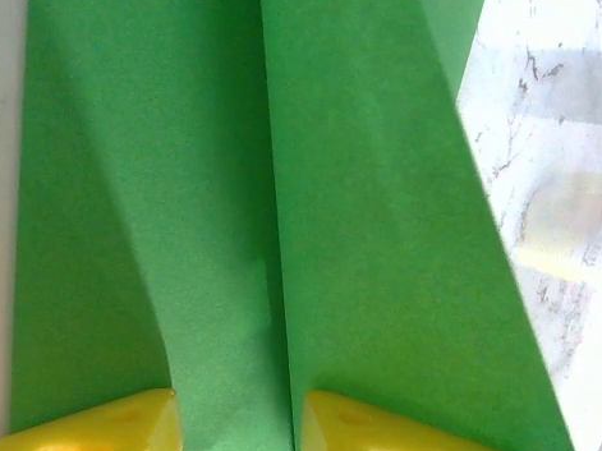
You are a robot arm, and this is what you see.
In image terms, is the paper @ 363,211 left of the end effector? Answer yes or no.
No

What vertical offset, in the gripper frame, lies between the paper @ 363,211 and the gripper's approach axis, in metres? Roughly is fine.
up: 0.04

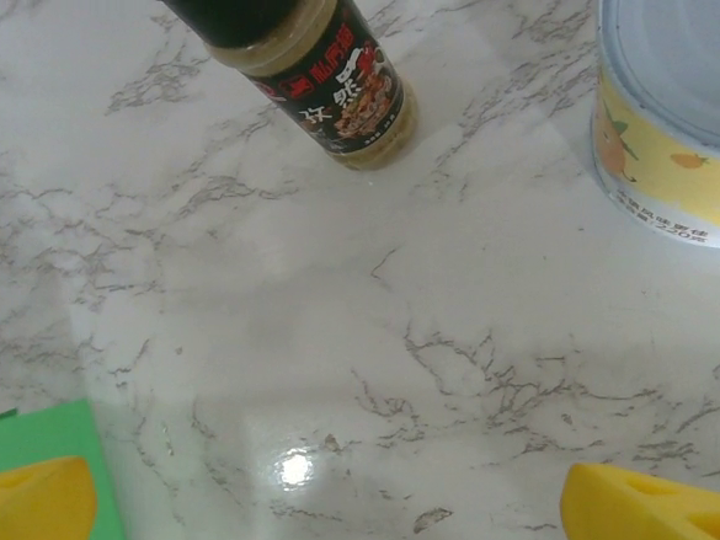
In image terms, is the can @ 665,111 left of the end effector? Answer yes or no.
No

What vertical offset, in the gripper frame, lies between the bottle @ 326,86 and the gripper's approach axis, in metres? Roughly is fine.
up: 0.07

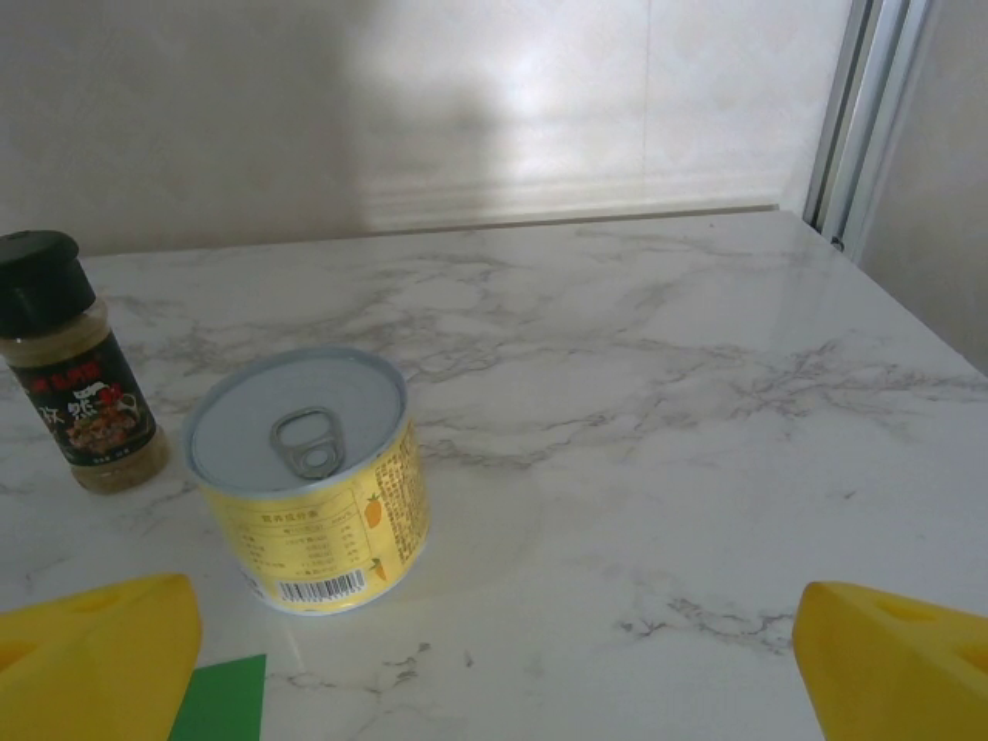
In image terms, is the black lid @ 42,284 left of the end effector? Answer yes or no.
Yes

